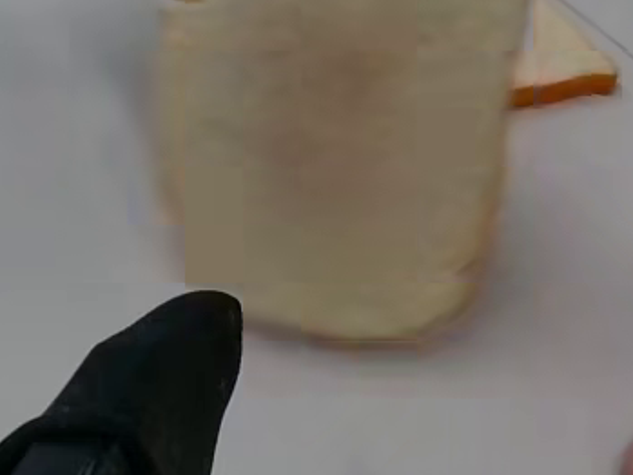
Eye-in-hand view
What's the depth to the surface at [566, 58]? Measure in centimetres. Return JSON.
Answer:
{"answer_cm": 31.9}
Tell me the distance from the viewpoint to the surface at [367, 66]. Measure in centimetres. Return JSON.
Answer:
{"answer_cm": 20.8}
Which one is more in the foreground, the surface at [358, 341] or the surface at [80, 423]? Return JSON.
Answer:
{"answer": "surface at [80, 423]"}
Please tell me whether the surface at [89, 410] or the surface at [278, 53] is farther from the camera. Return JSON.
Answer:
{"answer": "surface at [278, 53]"}
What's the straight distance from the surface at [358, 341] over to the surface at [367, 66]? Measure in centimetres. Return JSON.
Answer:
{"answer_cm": 9.2}
